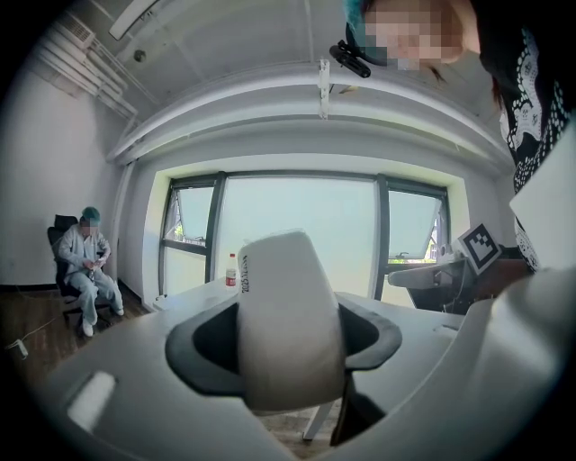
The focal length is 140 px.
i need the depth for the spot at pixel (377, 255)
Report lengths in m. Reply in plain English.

Somewhere near 1.07 m.

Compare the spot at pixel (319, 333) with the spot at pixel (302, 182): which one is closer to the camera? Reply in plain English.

The spot at pixel (319, 333) sits closer.

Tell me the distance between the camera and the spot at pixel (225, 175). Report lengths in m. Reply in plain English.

Estimated at 1.37 m.

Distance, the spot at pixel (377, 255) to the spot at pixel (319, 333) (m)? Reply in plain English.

Straight line: 1.28 m.

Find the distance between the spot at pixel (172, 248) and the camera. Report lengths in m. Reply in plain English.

That's 1.42 m.

